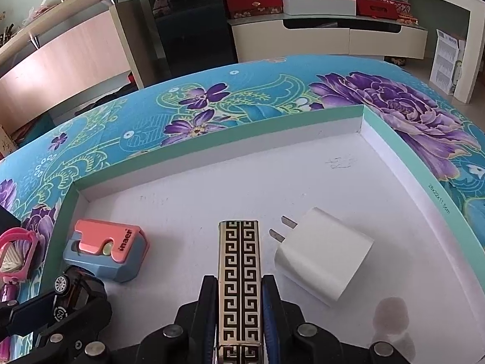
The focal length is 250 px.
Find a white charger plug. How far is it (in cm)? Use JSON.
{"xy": [324, 256], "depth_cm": 12.3}
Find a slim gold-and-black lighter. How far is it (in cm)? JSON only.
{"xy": [240, 285], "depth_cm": 11.1}
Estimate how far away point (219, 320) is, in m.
0.100
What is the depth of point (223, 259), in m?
0.120
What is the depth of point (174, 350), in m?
0.070
